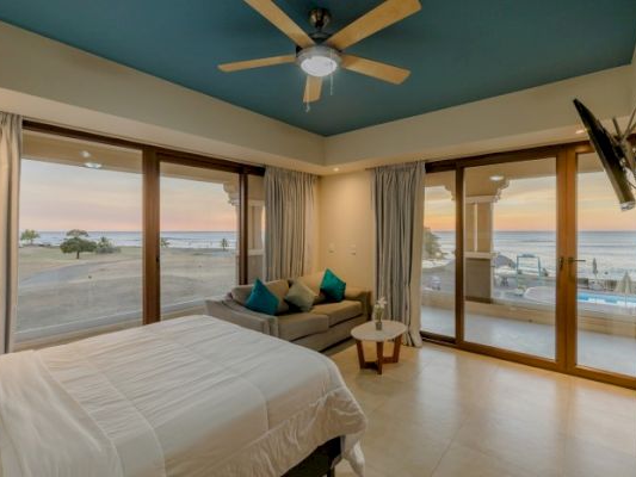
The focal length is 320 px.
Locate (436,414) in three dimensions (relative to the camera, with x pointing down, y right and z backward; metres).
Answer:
(1.41, 0.94, -2.60)

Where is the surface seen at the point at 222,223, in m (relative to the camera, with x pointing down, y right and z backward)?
(-0.21, -1.32, -4.30)

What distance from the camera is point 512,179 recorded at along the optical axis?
3.84m

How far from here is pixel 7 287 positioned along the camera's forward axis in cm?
244

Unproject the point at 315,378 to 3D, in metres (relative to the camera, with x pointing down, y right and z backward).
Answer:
(0.77, -0.02, -1.75)

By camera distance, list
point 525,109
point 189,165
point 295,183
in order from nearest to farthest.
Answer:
point 525,109 < point 189,165 < point 295,183

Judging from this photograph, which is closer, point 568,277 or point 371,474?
point 371,474

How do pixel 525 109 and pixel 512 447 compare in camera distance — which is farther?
pixel 525 109

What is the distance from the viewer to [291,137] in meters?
4.12

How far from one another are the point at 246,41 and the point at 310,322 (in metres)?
2.79

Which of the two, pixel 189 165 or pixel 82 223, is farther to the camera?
pixel 189 165

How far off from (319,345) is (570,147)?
341 cm

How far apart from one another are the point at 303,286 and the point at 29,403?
9.79 ft

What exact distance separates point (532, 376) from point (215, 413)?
11.0ft

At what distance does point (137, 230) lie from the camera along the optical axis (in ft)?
11.2

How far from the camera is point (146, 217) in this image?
11.1 feet

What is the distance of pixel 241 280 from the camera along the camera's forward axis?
4389mm

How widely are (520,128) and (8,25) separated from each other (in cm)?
415

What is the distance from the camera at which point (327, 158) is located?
4.60 metres

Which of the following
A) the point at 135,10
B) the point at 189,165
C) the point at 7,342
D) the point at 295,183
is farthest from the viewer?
the point at 295,183

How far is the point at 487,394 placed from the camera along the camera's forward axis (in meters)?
2.95

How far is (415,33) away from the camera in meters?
2.18

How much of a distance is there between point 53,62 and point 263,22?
160 cm
